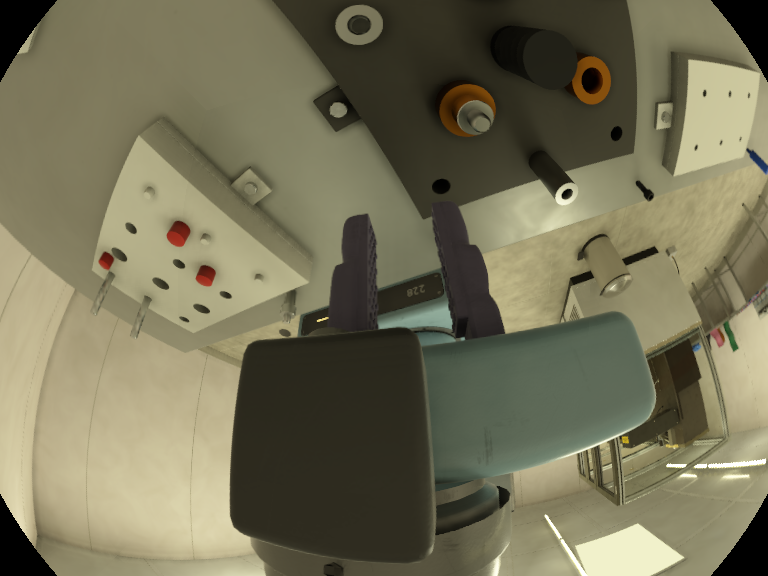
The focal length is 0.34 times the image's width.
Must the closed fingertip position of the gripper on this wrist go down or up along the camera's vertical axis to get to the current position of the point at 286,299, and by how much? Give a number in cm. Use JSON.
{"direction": "down", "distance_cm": 4.0}

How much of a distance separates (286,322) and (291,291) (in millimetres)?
34

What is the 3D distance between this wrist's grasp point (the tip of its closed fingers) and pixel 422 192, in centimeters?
4.6

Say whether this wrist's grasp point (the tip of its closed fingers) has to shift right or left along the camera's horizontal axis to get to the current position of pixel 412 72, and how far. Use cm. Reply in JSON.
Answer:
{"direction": "right", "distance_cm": 1.7}

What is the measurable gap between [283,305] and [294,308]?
1.2cm

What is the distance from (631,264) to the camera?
1.438m

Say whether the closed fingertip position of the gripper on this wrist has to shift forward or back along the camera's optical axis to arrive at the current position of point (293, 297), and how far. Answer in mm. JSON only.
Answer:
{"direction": "forward", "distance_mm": 145}

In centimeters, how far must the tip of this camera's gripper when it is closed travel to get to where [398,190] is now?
7.0

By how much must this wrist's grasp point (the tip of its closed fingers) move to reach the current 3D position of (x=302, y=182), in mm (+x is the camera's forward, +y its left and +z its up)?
(46, 51, 43)

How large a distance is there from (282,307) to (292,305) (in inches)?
0.41

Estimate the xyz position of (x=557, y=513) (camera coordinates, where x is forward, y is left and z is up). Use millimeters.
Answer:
(2428, -2795, -3633)

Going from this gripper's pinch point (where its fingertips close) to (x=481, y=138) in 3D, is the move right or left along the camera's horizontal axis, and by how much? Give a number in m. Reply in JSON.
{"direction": "right", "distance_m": 0.054}

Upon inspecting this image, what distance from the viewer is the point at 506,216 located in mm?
191

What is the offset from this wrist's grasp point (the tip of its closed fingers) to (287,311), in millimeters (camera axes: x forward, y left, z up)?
(130, 90, -51)

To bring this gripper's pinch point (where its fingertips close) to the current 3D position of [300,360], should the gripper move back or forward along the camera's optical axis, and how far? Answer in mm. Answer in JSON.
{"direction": "back", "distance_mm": 78}

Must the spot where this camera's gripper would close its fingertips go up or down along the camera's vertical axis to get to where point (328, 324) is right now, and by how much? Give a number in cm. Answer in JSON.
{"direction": "down", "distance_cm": 4.0}

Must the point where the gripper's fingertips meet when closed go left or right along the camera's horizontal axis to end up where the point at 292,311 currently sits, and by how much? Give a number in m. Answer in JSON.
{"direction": "left", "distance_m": 0.086}

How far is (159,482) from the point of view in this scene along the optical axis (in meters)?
1.411

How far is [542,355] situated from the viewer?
50 millimetres

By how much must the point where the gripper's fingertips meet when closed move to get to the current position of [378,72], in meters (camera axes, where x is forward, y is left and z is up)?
(-0.030, -0.002, 0.064)
